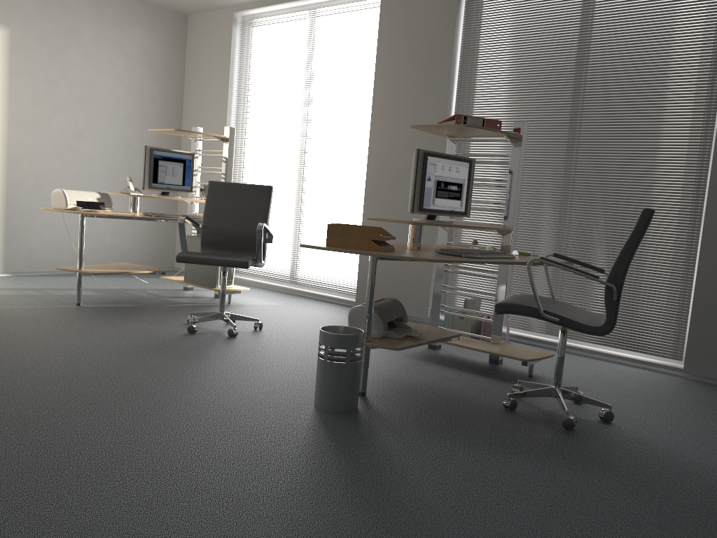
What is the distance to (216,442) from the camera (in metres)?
2.39

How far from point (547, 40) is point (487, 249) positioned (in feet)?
6.17

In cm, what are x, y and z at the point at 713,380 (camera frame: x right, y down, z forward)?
(230, 72, 402)

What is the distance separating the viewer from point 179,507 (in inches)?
73.9

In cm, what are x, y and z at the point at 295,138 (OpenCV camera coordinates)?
(-64, -133, 633)

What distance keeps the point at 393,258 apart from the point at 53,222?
15.1 ft

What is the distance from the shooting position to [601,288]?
4.53 metres

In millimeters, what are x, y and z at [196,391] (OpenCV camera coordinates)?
(-781, 588, 2990)

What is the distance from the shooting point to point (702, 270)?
4.07 metres

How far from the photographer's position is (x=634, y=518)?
205 cm

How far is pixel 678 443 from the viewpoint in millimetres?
2820

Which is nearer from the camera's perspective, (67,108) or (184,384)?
(184,384)

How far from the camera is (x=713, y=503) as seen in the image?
2.22 meters

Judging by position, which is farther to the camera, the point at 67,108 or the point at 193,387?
the point at 67,108

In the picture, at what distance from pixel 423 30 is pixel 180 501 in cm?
451

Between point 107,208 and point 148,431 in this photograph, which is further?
point 107,208

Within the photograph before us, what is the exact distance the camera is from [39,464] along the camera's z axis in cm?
209

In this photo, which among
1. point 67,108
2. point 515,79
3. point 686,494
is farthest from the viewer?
point 67,108

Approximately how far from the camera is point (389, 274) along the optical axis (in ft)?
18.4

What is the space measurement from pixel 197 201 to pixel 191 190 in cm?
32

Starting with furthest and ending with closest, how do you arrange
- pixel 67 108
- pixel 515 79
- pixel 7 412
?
1. pixel 67 108
2. pixel 515 79
3. pixel 7 412

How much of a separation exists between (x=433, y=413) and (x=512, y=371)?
112 centimetres

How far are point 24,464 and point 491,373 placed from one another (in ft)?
8.55
